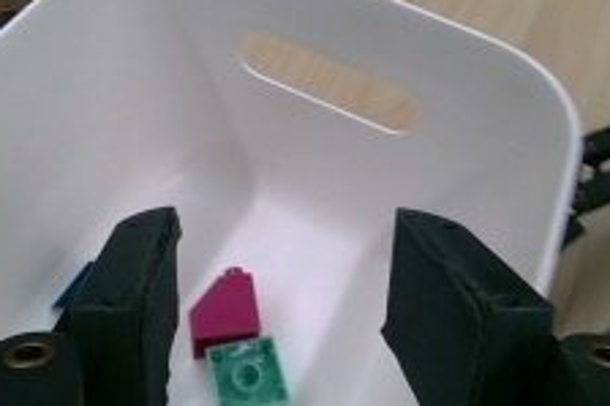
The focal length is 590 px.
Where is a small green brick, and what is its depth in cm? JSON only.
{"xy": [243, 361], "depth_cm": 26.5}
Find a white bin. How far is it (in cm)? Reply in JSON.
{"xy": [107, 118], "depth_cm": 27.0}
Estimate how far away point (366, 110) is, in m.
0.371
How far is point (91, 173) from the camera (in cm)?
28.1
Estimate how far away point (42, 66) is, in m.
0.220
